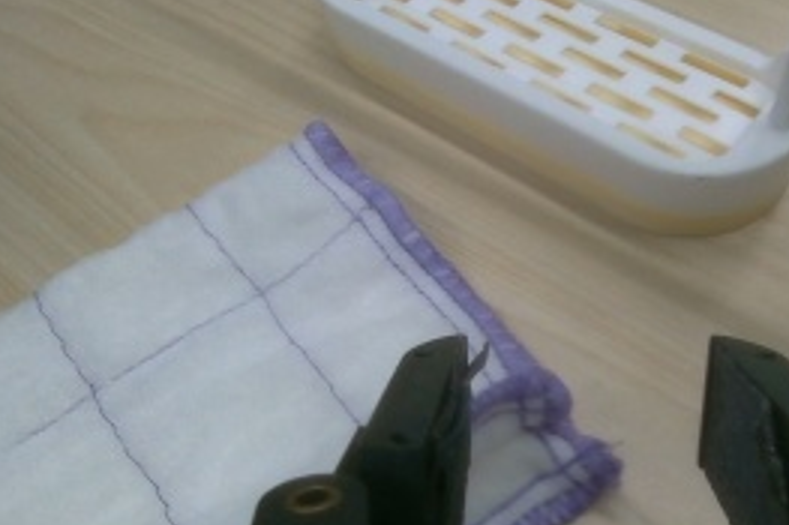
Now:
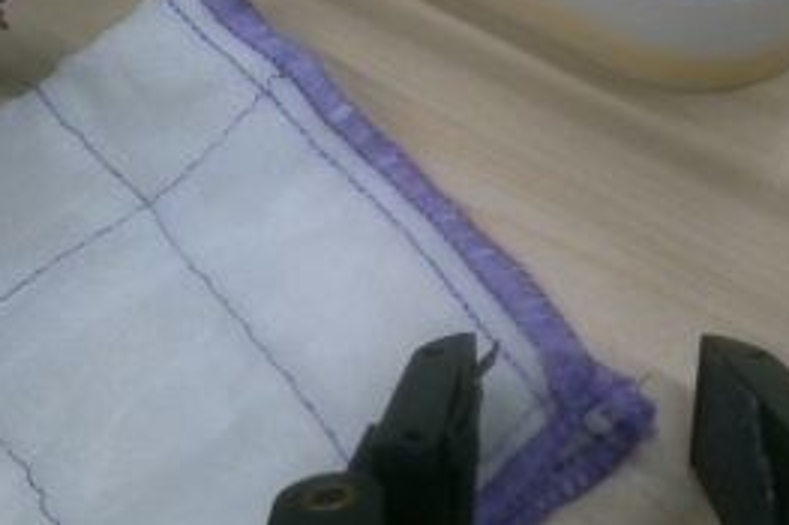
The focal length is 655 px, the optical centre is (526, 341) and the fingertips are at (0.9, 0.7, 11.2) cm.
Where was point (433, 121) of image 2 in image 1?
[479, 247]
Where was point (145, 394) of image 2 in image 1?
[251, 433]
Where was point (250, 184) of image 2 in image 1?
[339, 283]
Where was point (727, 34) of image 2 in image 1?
[699, 199]
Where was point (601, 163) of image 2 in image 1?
[603, 285]
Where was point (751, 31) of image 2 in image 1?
[716, 198]
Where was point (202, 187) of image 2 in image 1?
[304, 284]
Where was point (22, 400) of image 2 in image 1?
[159, 434]
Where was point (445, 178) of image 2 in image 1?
[485, 289]
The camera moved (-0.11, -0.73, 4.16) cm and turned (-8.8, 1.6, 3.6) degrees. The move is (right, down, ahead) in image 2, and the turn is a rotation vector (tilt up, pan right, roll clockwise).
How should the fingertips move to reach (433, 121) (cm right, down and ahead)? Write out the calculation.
In image 1: (479, 247)
Lens distortion: small
Corrected for the turn = (479, 247) rotated by (8.8, -1.6, -3.6) degrees = (449, 145)
Shift in y = 145 - 121 = 24 px
Pixels from centre = 145 - 341 = -196 px
Depth = (focal length * move down - pixels from centre * move ahead) / shift = (655 * (-0.73) - (-196) * 4.16) / 24 = (-478.15 - (-815.36)) / 24 = 337.21 / 24 = 14.1 cm
Right of the camera = (x - centre x) * depth / focal length = (433 - 526) * 14.1 / 655 = -2.0 cm
Down from the camera = (y - centre y) * depth / focal length = (121 - 341) * 14.1 / 655 = -4.7 cm
Offset = (right, down, depth) - fingertips = (-2.0, -4.7, 14.1) - (0.9, 0.7, 11.2) = (-2.9, -5.4, 2.9) cm
Between the fingers? no
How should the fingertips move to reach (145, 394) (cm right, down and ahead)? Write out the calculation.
In image 1: (251, 433)
Lens distortion: small
Corrected for the turn = (251, 433) rotated by (8.8, -1.6, -3.6) degrees = (236, 350)
Shift in x = 236 - 145 = 91 px
Pixels from centre = 236 - 526 = -290 px
Depth = (focal length * move right - pixels from centre * move ahead) / shift = (655 * (-0.11) - (-290) * 4.16) / 91 = (-72.05 - (-1206.4)) / 91 = 1134.35 / 91 = 12.5 cm
Right of the camera = (x - centre x) * depth / focal length = (145 - 526) * 12.5 / 655 = -7.3 cm
Down from the camera = (y - centre y) * depth / focal length = (394 - 341) * 12.5 / 655 = 1.0 cm
Offset = (right, down, depth) - fingertips = (-7.3, 1.0, 12.5) - (0.9, 0.7, 11.2) = (-8.2, 0.3, 1.3) cm
Between the fingers? no
